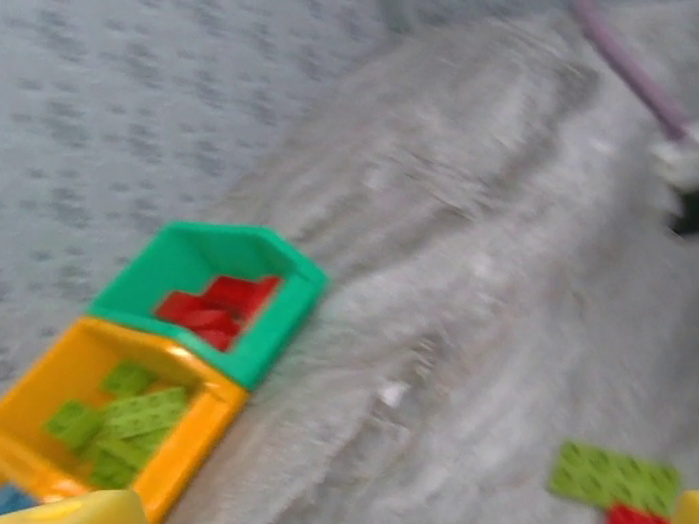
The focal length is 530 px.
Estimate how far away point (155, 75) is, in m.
0.625
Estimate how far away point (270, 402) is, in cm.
42.7
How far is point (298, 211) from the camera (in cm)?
60.0
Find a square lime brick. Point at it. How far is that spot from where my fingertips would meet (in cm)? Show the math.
Where the fingertips would meet: at (405, 522), depth ≈ 9.3 cm
Square lime brick: at (598, 477), depth ≈ 29.3 cm
Forward = object depth − fingertip depth = 29.3 − 9.3 = 20.0 cm
Right of the fingertips ≈ 10.9 cm
Down from the fingertips ≈ 5.0 cm
Straight-line distance = √(forward² + right² + down²) = √(20.0² + 10.9² + 5.0²) = 23.3 cm
